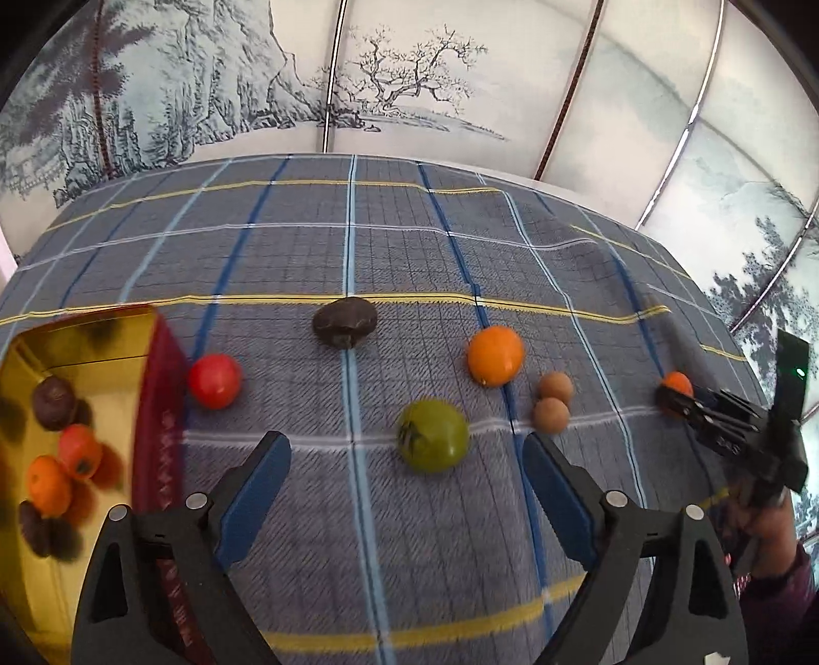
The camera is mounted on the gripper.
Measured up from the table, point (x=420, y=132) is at 2.0 centimeters.
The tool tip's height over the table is 4.0 centimeters.
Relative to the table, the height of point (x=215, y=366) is 2.4 centimeters.
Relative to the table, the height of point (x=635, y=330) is 0.0 centimeters.
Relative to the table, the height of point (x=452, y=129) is 4.0 centimeters.
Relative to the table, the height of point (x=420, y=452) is 2.5 centimeters.
